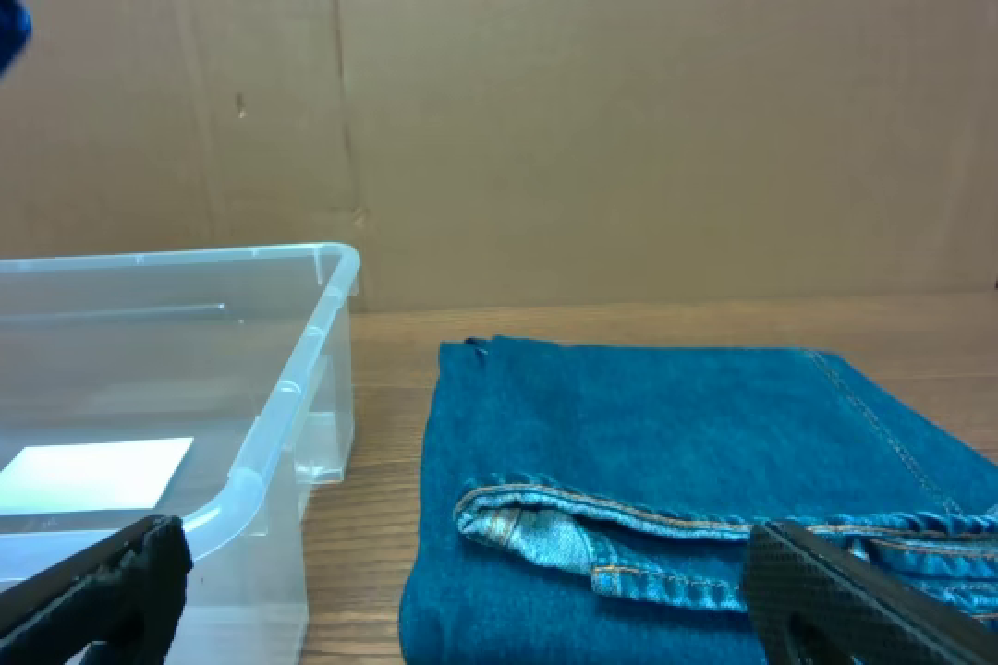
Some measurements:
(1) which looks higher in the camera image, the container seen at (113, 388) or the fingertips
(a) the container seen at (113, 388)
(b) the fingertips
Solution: a
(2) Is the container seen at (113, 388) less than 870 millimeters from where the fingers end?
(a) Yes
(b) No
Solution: a
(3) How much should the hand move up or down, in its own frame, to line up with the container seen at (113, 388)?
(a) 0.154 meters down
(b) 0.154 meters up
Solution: a
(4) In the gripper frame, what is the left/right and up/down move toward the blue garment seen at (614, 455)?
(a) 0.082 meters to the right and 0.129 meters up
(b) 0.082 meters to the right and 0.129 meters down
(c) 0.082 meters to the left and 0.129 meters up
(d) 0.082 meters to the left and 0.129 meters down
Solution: b
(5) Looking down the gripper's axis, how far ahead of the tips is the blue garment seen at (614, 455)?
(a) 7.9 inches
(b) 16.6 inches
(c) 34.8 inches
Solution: a
